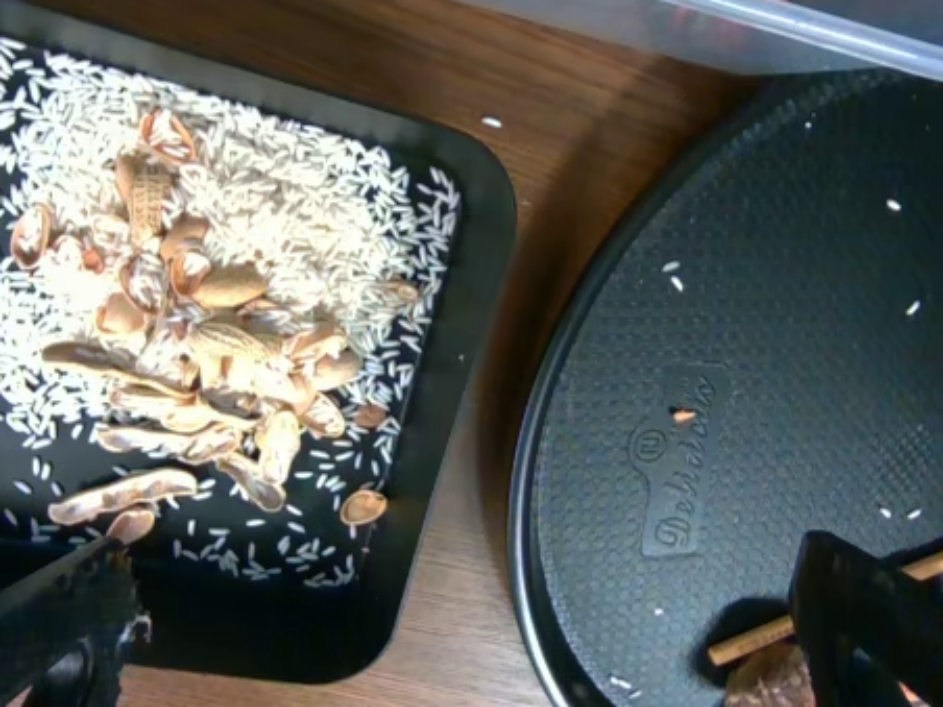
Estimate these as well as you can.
required lateral move for the black tray near x=877, y=407 - right
